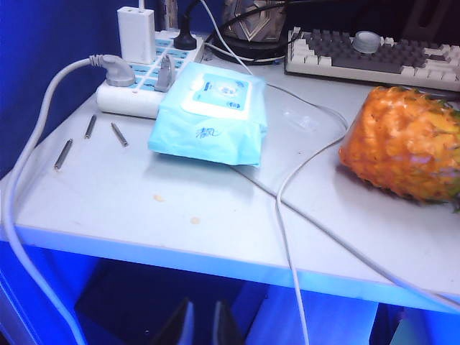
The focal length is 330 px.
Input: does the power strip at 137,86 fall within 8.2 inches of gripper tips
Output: no
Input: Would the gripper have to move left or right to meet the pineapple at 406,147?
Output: Right, I think.
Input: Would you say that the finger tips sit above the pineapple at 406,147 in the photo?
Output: No.
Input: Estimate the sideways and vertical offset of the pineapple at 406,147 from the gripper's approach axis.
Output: To center the pineapple at 406,147 on the tool axis, the gripper moves 16.5 centimeters right and 4.7 centimeters down.
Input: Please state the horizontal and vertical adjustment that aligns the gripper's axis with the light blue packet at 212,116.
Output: It's 1.9 centimeters left and 3.8 centimeters down in the gripper's frame.
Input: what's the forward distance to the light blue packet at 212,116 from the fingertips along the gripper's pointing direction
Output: The light blue packet at 212,116 is 27.7 centimeters ahead.
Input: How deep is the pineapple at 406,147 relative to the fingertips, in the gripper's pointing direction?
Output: It's 21.5 centimeters.
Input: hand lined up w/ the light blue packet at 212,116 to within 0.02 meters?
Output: no
